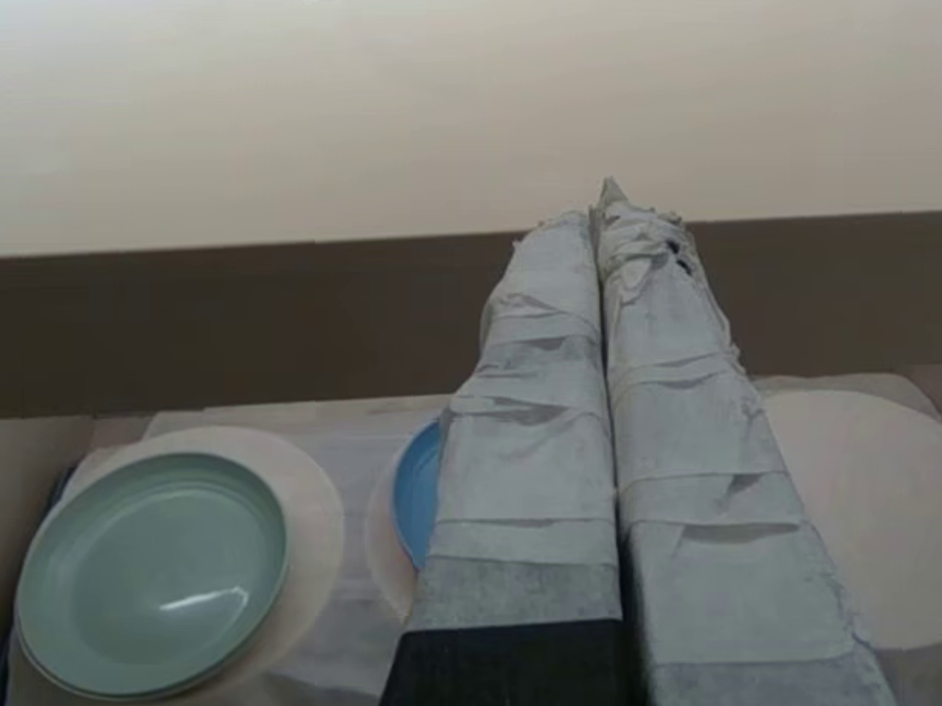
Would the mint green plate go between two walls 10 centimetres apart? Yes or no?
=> no
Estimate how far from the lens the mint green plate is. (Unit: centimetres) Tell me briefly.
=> I'd say 72.2 centimetres.
